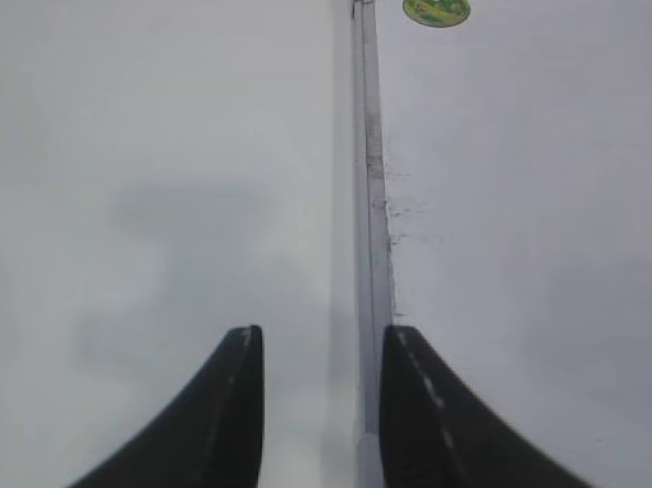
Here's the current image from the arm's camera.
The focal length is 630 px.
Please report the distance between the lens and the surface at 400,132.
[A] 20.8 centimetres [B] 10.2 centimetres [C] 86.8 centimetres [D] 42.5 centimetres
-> D
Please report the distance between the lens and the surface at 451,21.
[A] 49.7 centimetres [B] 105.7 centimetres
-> A
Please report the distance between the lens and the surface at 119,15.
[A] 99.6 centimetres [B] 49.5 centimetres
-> B
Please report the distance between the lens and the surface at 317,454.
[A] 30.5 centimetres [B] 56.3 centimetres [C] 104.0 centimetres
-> A
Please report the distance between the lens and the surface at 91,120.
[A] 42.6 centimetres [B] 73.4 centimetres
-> A
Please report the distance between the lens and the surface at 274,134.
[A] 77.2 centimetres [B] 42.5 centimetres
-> B
